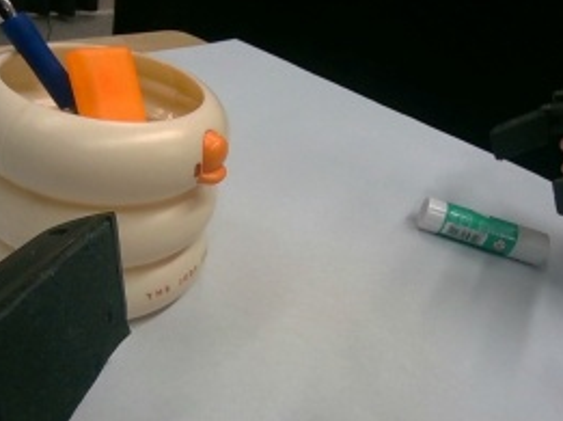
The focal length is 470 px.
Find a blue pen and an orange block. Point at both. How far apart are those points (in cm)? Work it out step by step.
Blue pen: at (20, 31), depth ~ 18.3 cm
Orange block: at (100, 65), depth ~ 19.0 cm
Gap in the image plane ~ 3.0 cm
Depth gap = 19.0 - 18.3 = 0.7 cm
Total distance = sqrt(gap in the image plane**2 + depth gap**2) = sqrt(3.0**2 + 0.7**2) = 3.1 cm
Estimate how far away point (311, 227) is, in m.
0.321
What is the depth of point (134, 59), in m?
0.223
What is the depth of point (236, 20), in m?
1.152
